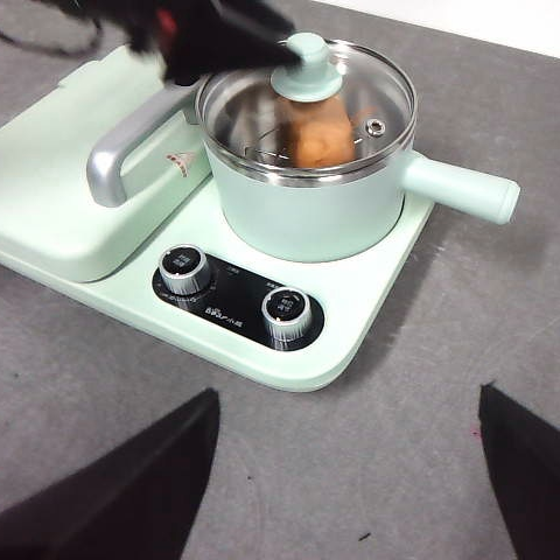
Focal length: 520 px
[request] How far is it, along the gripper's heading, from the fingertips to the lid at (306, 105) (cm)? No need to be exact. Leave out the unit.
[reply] 28
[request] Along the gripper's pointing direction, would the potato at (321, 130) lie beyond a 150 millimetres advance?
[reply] Yes.
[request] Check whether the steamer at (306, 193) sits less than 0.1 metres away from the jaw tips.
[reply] No.
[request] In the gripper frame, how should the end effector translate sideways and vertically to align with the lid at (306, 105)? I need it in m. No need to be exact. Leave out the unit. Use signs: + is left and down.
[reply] [+0.03, -0.05]
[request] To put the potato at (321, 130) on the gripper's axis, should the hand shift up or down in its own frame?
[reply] up
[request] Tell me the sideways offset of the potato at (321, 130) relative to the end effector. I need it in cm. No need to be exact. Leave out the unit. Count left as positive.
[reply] +2
